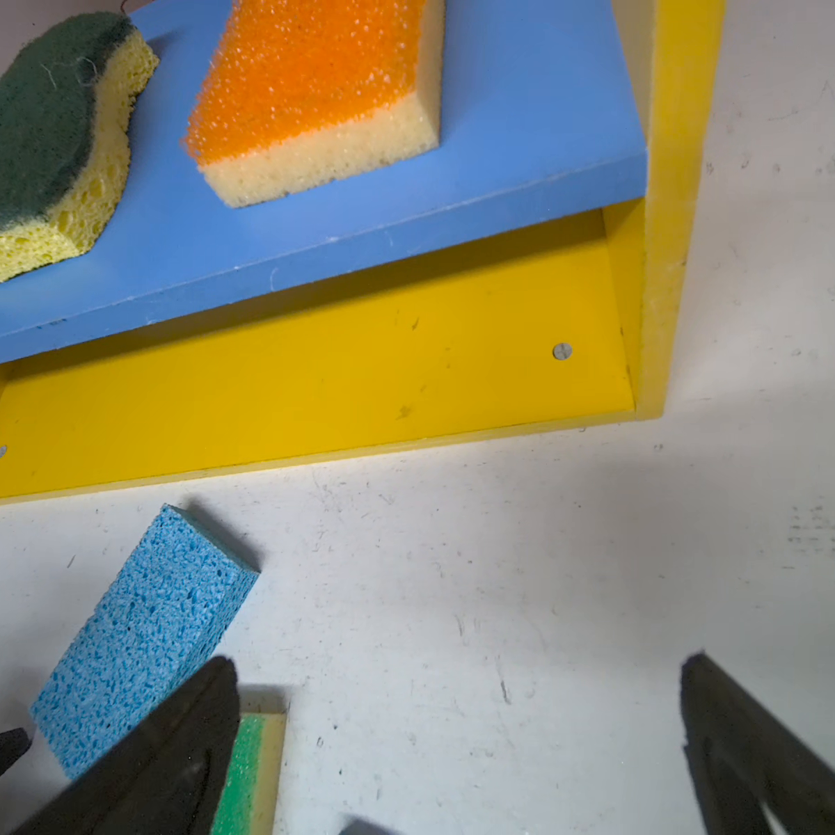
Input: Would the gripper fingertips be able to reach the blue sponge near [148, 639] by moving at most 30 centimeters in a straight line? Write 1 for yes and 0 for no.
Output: 1
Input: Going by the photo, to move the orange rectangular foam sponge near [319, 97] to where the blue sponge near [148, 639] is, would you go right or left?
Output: Left
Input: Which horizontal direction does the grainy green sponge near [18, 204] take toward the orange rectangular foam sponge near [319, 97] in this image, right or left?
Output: Right
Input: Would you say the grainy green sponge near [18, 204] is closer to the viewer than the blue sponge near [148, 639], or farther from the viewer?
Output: Closer
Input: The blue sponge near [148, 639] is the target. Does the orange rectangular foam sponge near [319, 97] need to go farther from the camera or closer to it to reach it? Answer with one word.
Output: Farther
